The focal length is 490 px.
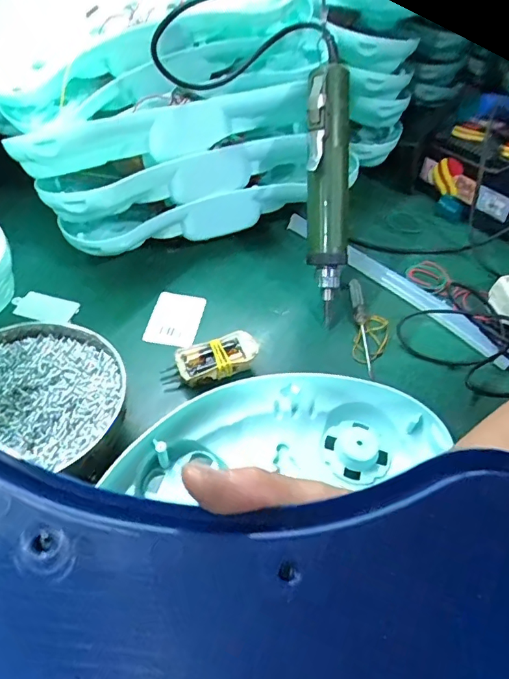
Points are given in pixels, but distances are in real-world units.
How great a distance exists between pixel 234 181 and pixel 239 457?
0.288 meters

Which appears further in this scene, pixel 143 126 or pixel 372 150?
pixel 372 150

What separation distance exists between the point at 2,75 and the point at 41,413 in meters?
0.337

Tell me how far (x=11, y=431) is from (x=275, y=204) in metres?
0.344

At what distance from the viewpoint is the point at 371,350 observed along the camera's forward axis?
49.2 centimetres

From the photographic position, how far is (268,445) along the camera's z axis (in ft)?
1.273

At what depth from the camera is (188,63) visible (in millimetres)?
483

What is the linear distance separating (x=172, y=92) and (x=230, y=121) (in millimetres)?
60

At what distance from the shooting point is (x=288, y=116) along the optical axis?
18.42 inches

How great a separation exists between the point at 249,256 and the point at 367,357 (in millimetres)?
209

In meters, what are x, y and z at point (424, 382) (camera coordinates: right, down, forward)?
(0.165, 0.042, 0.476)

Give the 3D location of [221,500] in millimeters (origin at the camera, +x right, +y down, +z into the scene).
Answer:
(-12, 59, 179)

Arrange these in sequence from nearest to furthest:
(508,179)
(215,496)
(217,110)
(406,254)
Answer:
(215,496)
(217,110)
(508,179)
(406,254)

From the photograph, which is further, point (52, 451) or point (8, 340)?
point (8, 340)

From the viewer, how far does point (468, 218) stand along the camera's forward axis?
570 mm

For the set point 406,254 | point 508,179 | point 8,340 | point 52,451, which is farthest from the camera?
point 406,254

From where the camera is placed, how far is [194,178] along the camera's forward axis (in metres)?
0.481

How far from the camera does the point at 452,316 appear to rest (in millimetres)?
487

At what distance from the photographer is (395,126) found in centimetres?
57.6

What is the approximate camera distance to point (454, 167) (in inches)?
20.99

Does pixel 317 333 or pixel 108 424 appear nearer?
pixel 108 424

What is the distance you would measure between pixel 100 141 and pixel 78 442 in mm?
264

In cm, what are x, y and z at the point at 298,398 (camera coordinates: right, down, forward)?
(3.6, 4.7, 39.5)
